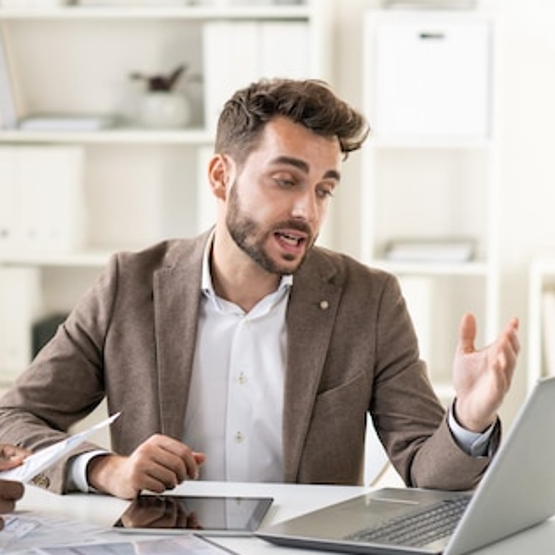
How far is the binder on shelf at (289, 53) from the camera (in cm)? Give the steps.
Edge pixels: (286, 21), (286, 78)
Actual size ≈ 15.5 cm
Size in the image = 78 - 21 = 57 px
Focal length ≈ 1550 px
Distance = focal length * actual size / size in the image = 1550 * 15.5 / 57 = 421.5 cm
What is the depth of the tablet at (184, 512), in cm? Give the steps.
Edge pixels: (121, 514), (265, 518)
Actual size ≈ 18.1 cm
Size in the image = sqrt((265 - 121)^2 + (518 - 514)^2) = 144 px
Distance = focal length * actual size / size in the image = 1550 * 18.1 / 144 = 194.8 cm
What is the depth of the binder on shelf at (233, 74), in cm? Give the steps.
Edge pixels: (212, 21), (214, 130)
Actual size ≈ 30.1 cm
Size in the image = sqrt((214 - 212)^2 + (130 - 21)^2) = 109 px
Distance = focal length * actual size / size in the image = 1550 * 30.1 / 109 = 428.0 cm
